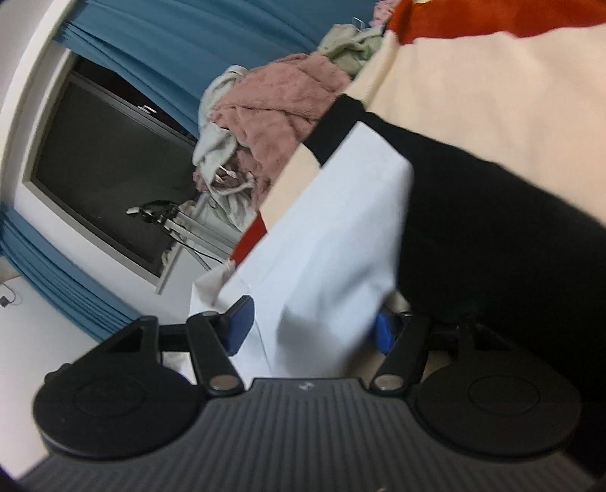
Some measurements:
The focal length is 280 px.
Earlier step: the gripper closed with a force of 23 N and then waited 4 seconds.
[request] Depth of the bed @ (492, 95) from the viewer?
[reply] 12cm
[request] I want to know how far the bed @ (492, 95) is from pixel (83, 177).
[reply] 220cm
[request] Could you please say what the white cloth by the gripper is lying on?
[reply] The white cloth is lying on the fabric with black, cream and red stripes.
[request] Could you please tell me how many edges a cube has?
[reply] A cube has twelve edges.
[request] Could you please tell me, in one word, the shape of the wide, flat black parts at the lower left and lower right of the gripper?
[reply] Round
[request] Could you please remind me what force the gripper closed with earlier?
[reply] 23 N
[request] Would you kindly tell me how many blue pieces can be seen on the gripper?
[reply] There are two blue pieces on the gripper.
